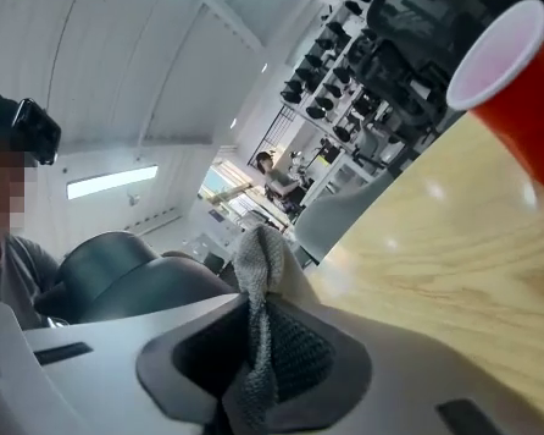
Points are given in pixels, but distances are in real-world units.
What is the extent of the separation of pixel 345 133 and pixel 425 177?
2.305 meters

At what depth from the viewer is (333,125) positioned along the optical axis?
7.113 ft

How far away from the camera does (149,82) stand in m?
1.547

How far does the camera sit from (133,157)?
2102 mm

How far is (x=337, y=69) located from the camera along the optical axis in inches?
74.46

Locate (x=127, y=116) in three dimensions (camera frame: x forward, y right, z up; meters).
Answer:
(1.617, -1.704, 1.165)

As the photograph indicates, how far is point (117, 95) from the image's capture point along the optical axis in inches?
52.64

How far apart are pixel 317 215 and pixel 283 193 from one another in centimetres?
153.8

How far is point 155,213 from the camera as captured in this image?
3.496 metres

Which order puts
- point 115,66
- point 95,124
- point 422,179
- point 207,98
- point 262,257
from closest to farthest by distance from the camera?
1. point 262,257
2. point 422,179
3. point 115,66
4. point 95,124
5. point 207,98

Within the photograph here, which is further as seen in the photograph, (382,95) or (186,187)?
(186,187)

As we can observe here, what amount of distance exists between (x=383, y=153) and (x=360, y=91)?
99.4cm

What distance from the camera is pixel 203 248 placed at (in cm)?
342.1

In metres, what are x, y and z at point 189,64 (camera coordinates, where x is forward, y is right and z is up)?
(1.796, -1.059, 1.988)

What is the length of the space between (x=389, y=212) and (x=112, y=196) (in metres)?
3.262

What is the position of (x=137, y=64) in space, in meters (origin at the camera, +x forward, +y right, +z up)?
(1.261, -1.404, 1.587)

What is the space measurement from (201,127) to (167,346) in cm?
355.4

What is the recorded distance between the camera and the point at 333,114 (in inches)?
85.14

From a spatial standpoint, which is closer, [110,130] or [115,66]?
[115,66]

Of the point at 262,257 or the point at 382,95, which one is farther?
the point at 382,95

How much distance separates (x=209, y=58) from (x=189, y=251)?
318.8 cm

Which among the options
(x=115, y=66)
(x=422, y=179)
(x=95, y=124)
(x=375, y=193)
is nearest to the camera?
(x=422, y=179)

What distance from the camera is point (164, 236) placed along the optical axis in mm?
3466
